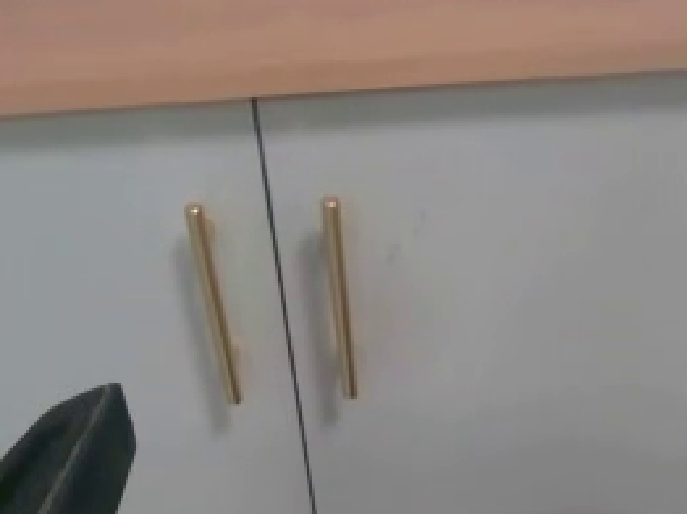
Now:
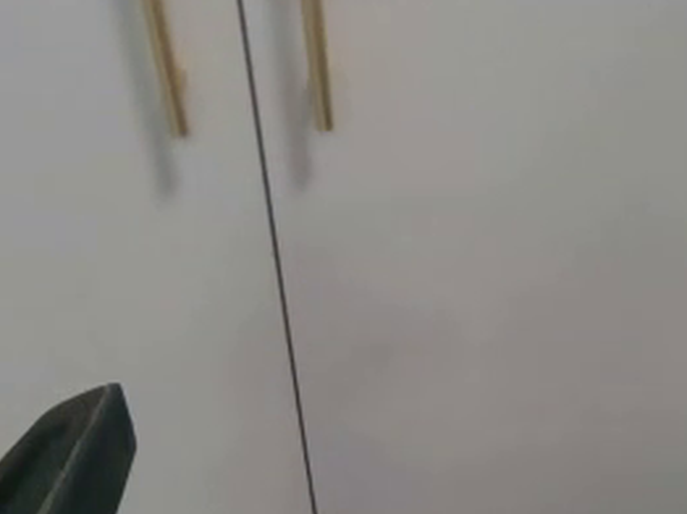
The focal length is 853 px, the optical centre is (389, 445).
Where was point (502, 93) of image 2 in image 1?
[492, 358]
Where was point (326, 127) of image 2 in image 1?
[352, 395]
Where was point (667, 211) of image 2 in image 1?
[629, 432]
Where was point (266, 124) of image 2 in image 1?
[301, 384]
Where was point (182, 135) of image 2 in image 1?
[236, 399]
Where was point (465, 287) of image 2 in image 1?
[463, 488]
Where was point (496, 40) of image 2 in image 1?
[488, 325]
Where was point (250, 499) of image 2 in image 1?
out of view
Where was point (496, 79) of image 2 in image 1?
[488, 350]
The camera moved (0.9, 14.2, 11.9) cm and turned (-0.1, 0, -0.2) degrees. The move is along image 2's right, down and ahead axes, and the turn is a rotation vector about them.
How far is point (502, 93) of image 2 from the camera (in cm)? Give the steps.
Same point in image 1: (492, 358)
Lens distortion: small
With the camera's turn undone = (492, 358) rotated by (0.1, 0, 0.2) degrees = (492, 357)
Disparity in y = 357 - 93 = 264 px
Pixels from centre = 357 - 445 = -88 px
Depth = (focal length × move down - pixels from centre × move ahead) / disparity = (853 × 14.2 - (-88) × 11.9) / 264 = (12112.6 - (-1047.2)) / 264 = 13159.8 / 264 = 49.8 cm
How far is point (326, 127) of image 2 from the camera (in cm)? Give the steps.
Same point in image 1: (352, 395)
Lens distortion: small
With the camera's turn undone = (352, 395) rotated by (0.1, 0, 0.2) degrees = (352, 393)
Disparity in y = 393 - 127 = 266 px
Pixels from centre = 393 - 445 = -52 px
Depth = (focal length × move down - pixels from centre × move ahead) / disparity = (853 × 14.2 - (-52) × 11.9) / 266 = (12112.6 - (-618.8)) / 266 = 12731.4 / 266 = 47.9 cm
